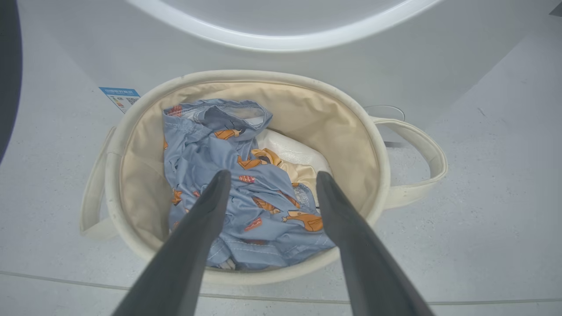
Input: Are the camera and the point at (x=511, y=163) separated by more than 1 metre? Yes or no?
Output: No
Input: In the actual world, the point at (x=511, y=163) is how far from the point at (x=101, y=250) in m? Leave out the unit.
Output: 0.864
Input: Quick one: depth of the point at (x=101, y=250) in m? Leave out the unit.
Output: 0.373
Input: In this picture, how far from the camera is the point at (x=356, y=166) in m? Leave out the unit.
Output: 0.271
Input: Roughly how far is the point at (x=510, y=286) from the point at (x=313, y=267) in the actual scene in m? Leave out the unit.
Output: 0.440
Input: What is the distance between the camera and the point at (x=415, y=154) in m? Leave out the unit.
Output: 0.471
Input: What is the depth value of the point at (x=313, y=267) in m? Leave out the unit.
Output: 0.186
